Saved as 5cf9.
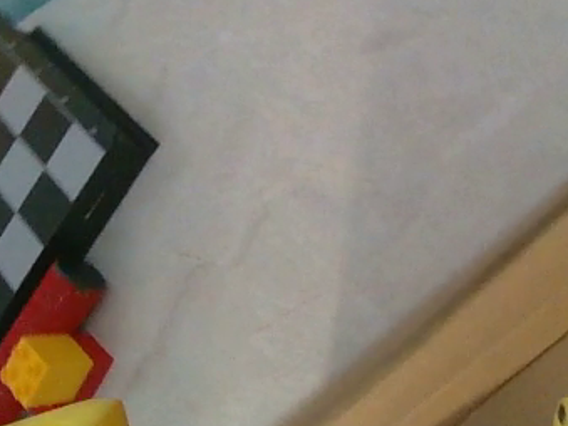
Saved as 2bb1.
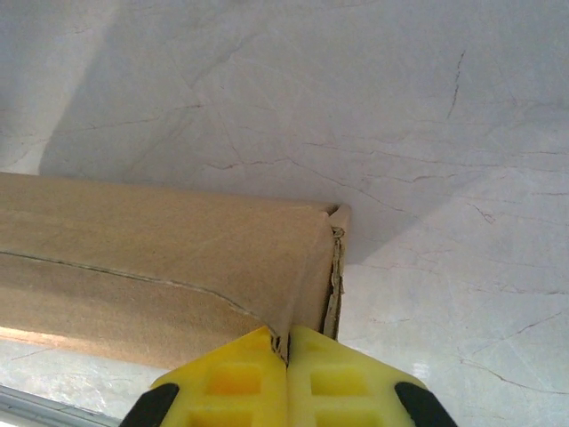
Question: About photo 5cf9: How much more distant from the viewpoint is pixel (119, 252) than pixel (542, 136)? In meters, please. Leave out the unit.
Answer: 0.141

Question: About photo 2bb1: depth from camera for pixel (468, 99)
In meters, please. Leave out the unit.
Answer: 0.231

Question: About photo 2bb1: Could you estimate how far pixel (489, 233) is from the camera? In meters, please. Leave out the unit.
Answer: 0.234

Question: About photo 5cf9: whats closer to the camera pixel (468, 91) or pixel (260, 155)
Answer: pixel (468, 91)

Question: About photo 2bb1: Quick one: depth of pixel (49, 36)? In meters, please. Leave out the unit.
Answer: 0.297

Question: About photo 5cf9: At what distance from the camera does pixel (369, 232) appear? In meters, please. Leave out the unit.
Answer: 0.387

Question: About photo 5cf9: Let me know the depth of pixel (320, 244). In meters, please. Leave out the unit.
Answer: 0.402

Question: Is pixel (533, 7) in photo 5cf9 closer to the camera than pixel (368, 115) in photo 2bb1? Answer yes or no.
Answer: No

